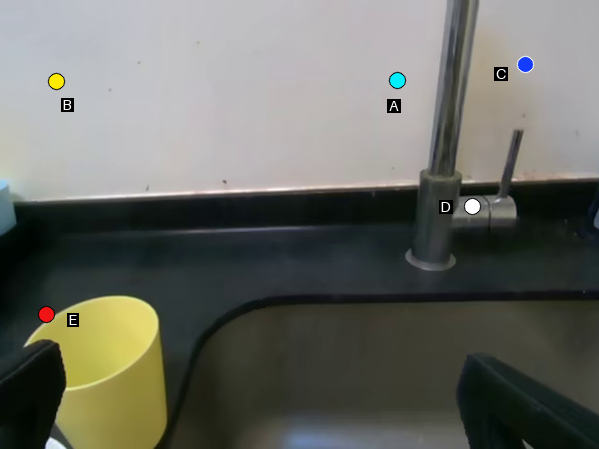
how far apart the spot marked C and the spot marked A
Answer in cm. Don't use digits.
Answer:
thirteen centimetres
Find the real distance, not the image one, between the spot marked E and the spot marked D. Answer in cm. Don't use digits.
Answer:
forty centimetres
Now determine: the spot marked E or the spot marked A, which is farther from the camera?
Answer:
the spot marked A
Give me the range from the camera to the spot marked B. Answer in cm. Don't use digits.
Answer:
forty-three centimetres
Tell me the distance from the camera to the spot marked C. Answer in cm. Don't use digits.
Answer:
forty-three centimetres
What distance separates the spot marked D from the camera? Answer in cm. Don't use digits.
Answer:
thirty-eight centimetres
